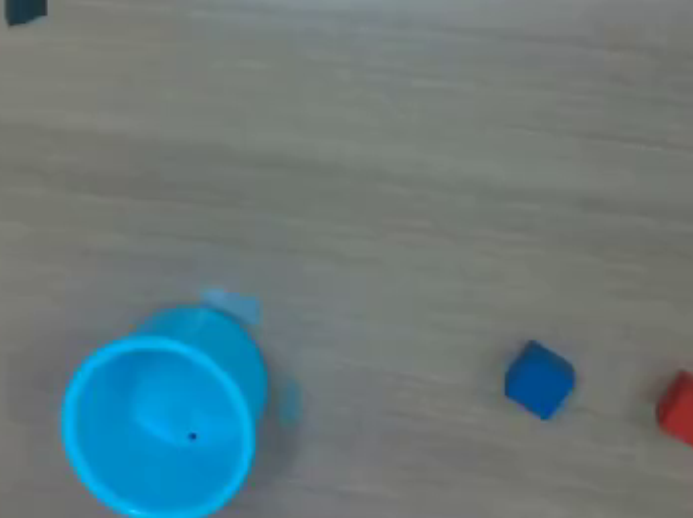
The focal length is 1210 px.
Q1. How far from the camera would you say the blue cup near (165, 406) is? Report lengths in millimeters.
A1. The blue cup near (165, 406) sits about 673 mm away.

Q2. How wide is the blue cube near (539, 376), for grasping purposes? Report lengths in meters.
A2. Best guess: 0.029 m.

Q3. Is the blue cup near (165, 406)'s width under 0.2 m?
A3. Yes

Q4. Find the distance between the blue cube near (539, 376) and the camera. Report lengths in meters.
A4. I'd estimate 0.606 m.

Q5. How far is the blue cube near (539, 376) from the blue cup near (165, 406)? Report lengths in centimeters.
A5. Approximately 20.7 cm.

